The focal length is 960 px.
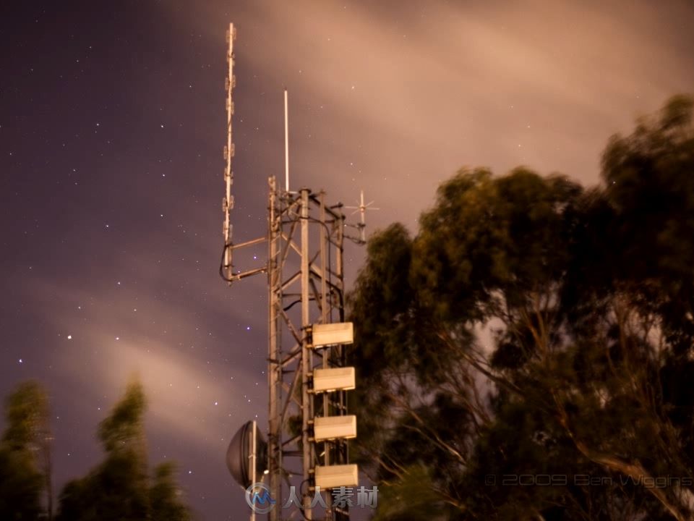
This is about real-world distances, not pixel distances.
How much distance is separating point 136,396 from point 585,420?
916cm

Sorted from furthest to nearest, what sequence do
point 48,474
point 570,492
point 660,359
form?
point 570,492 > point 660,359 > point 48,474

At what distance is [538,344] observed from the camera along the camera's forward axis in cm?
1626

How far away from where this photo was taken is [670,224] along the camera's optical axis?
1378 cm

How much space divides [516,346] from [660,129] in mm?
5010

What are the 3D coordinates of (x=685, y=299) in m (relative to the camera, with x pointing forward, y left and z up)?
(14.92, -5.18, -0.60)

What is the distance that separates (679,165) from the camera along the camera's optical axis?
13598 millimetres

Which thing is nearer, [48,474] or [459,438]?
[48,474]

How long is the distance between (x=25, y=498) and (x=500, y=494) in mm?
11590

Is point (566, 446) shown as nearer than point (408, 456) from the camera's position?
Yes

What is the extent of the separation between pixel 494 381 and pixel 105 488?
34.3 ft

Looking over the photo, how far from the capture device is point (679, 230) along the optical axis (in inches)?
543

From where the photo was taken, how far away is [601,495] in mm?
18808

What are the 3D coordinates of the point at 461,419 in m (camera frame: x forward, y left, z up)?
(19.16, -2.27, -3.14)

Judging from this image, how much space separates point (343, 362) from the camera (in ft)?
47.9

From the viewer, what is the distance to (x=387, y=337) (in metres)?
18.3

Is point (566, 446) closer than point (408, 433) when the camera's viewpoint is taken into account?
Yes

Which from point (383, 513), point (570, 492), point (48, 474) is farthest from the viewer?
point (570, 492)

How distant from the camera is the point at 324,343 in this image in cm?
1304

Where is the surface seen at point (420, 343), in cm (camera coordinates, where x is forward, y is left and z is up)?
(1825, -138, -156)

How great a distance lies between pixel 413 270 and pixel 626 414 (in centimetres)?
438

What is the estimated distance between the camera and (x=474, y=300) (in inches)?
665

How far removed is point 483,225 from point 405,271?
7.88 ft
